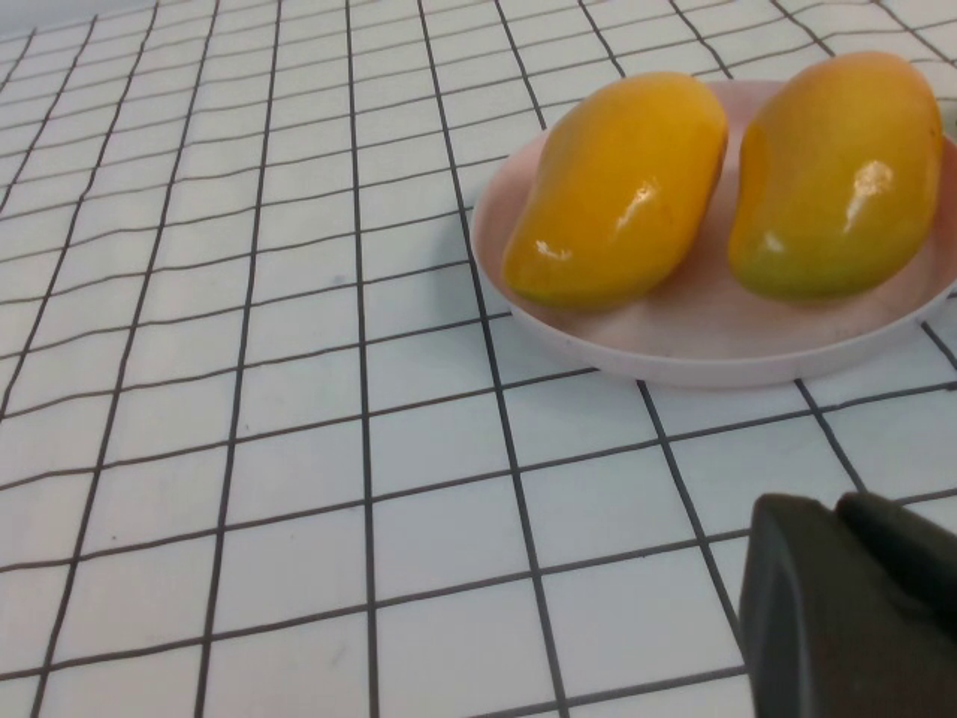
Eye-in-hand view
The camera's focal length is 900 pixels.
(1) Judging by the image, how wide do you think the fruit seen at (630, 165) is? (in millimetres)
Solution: The fruit seen at (630, 165) is approximately 60 millimetres in width.
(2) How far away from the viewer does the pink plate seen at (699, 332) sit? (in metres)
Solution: In camera coordinates, the pink plate seen at (699, 332) has a depth of 0.316 metres.
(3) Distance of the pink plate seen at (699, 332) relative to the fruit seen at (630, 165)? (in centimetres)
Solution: The vector from the fruit seen at (630, 165) to the pink plate seen at (699, 332) has a length of 6.3 centimetres.
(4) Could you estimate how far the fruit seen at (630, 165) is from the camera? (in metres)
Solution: In camera coordinates, the fruit seen at (630, 165) has a depth of 0.303 metres.
